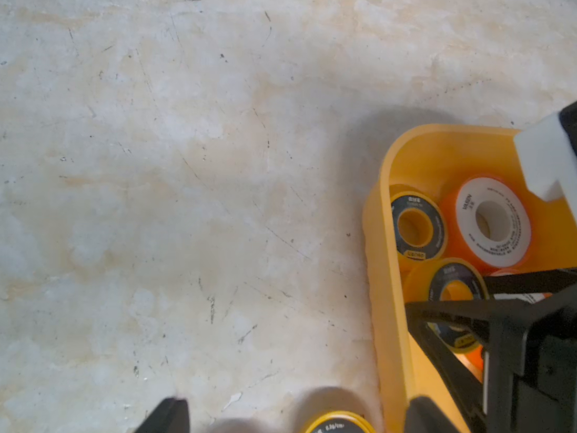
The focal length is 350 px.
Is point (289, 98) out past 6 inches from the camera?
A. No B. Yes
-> B
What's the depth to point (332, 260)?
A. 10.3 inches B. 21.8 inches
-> A
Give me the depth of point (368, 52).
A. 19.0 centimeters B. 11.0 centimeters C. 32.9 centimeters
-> C
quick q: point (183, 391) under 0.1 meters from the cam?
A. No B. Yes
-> A
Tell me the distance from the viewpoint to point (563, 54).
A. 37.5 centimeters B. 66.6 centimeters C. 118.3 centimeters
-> A
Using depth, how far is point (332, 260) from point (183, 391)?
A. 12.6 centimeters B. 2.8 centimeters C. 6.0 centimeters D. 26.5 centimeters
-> A
